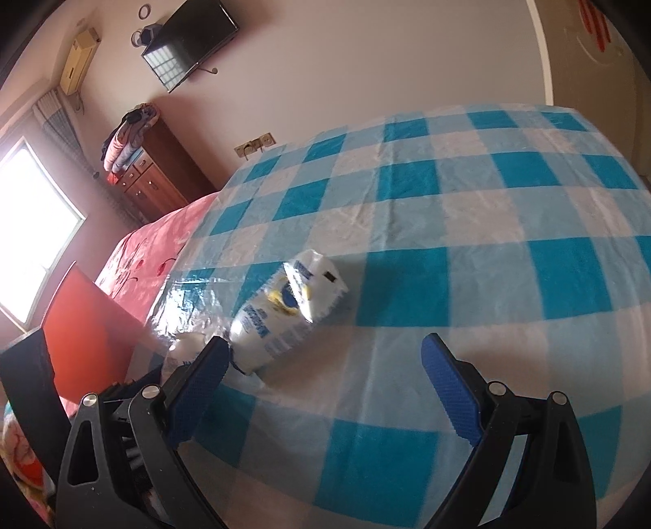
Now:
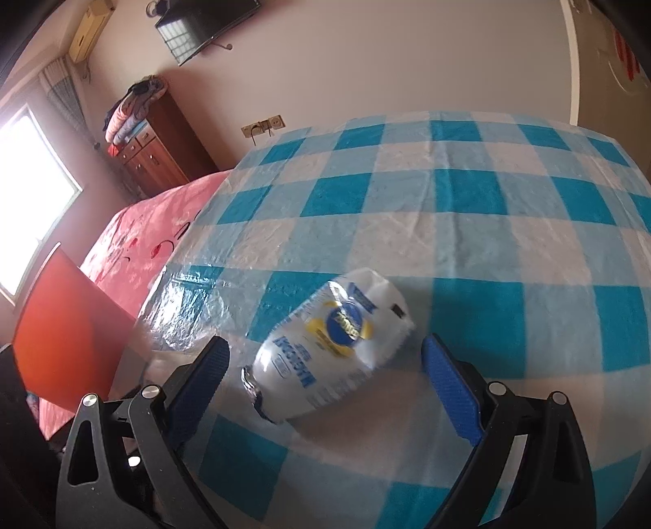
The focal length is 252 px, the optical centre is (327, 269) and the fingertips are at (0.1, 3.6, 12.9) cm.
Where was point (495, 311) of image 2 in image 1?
[420, 272]
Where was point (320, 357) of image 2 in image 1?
[274, 316]
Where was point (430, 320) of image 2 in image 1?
[363, 285]
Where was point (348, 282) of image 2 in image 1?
[295, 260]
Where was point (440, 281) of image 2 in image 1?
[373, 254]
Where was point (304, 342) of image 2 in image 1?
[264, 307]
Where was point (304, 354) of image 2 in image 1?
[263, 314]
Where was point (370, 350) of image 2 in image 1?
[310, 307]
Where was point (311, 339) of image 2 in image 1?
[269, 305]
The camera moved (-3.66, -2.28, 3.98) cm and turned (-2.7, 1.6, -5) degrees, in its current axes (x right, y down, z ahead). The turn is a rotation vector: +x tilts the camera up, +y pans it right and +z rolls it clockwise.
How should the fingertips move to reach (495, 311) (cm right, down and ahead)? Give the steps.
Same point in image 1: (420, 272)
Lens distortion: too large to triangulate
Depth by eye ≈ 11.1 cm
Right of the camera ≈ 9.0 cm
Down from the camera ≈ 2.2 cm
Offset = (right, down, depth) - fingertips = (9.0, 2.2, 11.1) - (0.1, 3.6, 12.9) = (8.9, -1.4, -1.8) cm
Between the fingers? no
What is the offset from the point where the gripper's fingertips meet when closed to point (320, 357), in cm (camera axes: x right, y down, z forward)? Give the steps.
Same point in image 1: (274, 316)
Lens distortion: small
Corrected for the turn = (274, 316) rotated by (2.7, -1.6, 5) degrees = (264, 299)
Parallax in y = 299 - 357 = -58 px
Pixels from centre = 299 - 269 = 30 px
Depth = (focal length × move down - pixels from centre × move ahead) / parallax = (252 × (-2.28) - 30 × 3.98) / (-58) = (-574.56 - 119.4) / (-58) = -693.96 / (-58) = 12.0 cm
Right of the camera ≈ -0.4 cm
Down from the camera ≈ 4.4 cm
Offset = (right, down, depth) - fingertips = (-0.4, 4.4, 12.0) - (0.1, 3.6, 12.9) = (-0.5, 0.8, -0.9) cm
Between the fingers? yes
